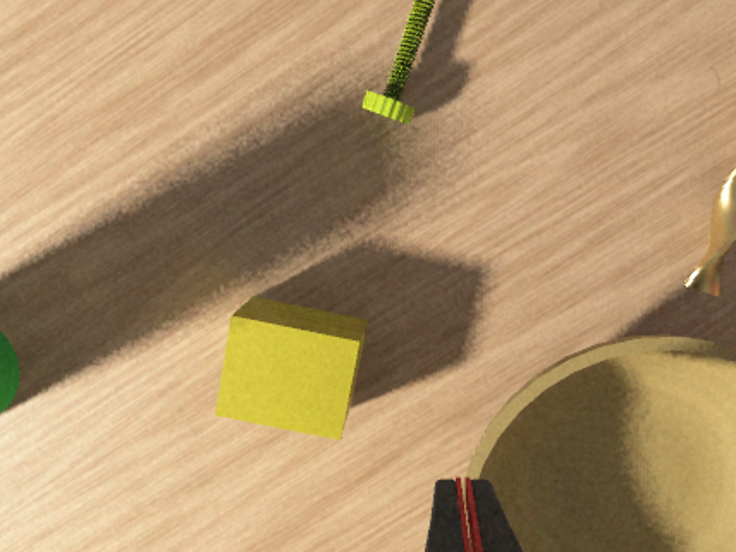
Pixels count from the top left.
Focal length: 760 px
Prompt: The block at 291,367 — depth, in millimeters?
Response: 176 mm.

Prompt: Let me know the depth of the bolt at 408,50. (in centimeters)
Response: 17.4 cm.

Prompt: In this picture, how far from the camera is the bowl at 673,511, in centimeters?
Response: 19.3 cm.

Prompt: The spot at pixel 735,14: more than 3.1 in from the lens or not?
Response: Yep.

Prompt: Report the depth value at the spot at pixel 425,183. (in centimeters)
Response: 18.7 cm.

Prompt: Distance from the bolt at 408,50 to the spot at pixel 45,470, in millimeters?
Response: 145 mm.

